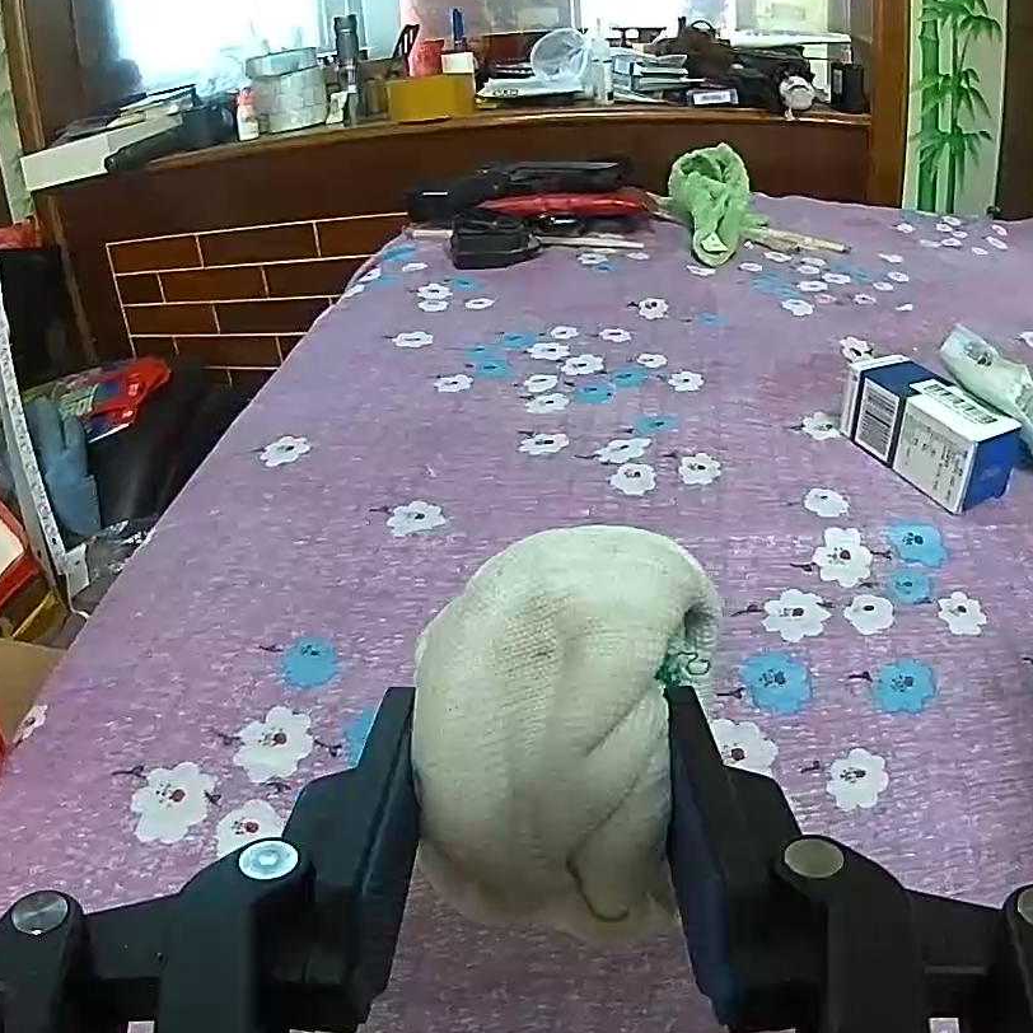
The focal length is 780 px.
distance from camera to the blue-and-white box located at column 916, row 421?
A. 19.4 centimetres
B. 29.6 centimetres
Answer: B
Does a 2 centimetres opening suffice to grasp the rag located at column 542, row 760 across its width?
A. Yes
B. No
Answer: B
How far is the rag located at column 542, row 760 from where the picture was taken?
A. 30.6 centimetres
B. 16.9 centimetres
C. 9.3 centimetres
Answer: C
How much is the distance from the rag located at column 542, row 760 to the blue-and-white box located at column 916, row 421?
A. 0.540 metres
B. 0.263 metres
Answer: B
